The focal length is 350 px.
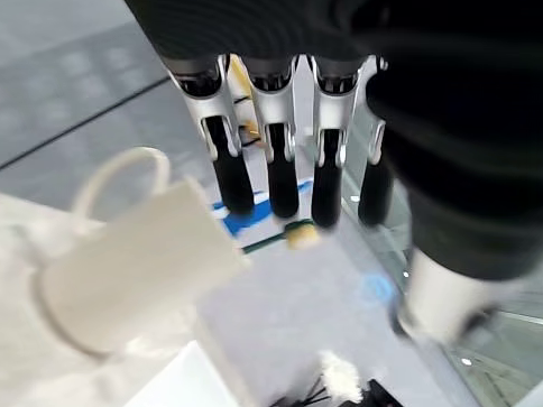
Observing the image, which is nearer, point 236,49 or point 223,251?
point 236,49

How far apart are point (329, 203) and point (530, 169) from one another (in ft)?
0.335

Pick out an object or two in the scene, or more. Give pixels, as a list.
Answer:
- cup (114, 277)

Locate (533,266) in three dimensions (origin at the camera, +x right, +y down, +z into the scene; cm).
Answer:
(7.0, 1.7, 8.7)

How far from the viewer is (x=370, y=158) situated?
147 millimetres

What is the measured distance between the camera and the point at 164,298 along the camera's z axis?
0.942ft

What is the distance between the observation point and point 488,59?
47 millimetres

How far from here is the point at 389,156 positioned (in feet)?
0.267

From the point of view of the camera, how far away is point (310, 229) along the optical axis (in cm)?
30.5

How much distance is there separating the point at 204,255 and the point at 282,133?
15.7 cm

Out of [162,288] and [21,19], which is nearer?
[162,288]

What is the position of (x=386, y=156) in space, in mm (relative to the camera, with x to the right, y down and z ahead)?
(29, -12, 85)

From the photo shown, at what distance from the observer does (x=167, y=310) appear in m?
0.293

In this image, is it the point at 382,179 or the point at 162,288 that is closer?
the point at 382,179

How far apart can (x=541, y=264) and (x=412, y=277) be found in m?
0.046

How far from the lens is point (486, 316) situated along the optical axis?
12.5 cm

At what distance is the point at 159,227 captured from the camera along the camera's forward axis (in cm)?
28.0

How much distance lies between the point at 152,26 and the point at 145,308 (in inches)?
9.54
